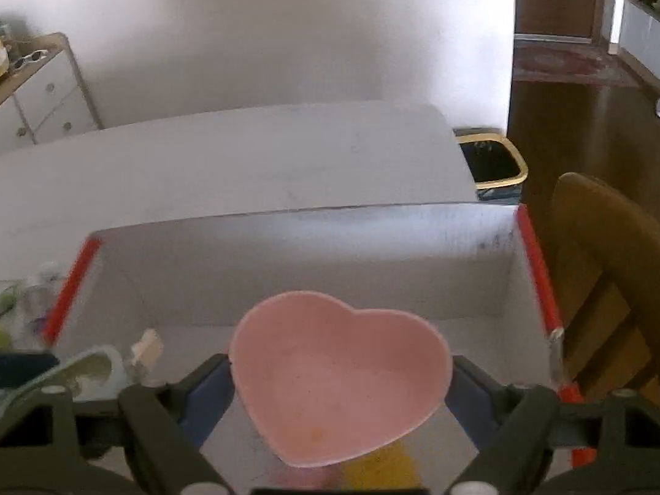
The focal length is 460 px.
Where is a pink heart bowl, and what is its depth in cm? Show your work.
Location: (339, 378)
Edges: (311, 291), (375, 450)
Apparent span = √((375 − 311)² + (450 − 291)²) = 171 px
True span ≈ 5.5 cm
Distance from the camera = focal length × true span / apparent span = 460 × 5.5 / 171 = 14.8 cm
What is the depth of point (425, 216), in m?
0.26
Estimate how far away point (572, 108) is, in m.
1.88
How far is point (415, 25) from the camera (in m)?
1.07
